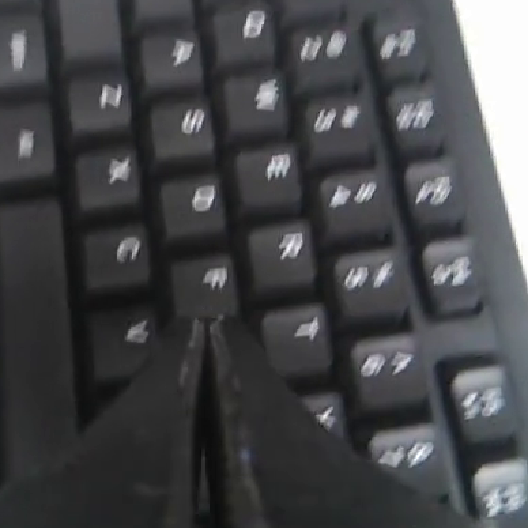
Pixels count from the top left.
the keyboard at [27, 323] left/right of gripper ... left
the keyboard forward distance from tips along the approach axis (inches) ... 1.2
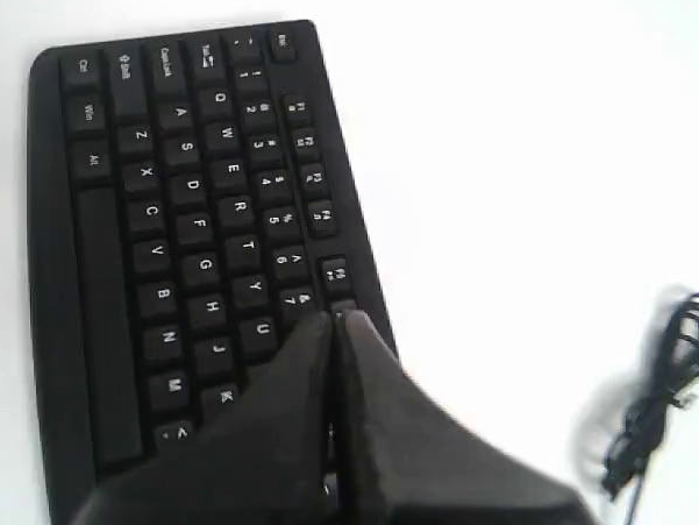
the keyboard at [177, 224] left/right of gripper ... left
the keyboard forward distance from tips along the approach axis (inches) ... 5.1
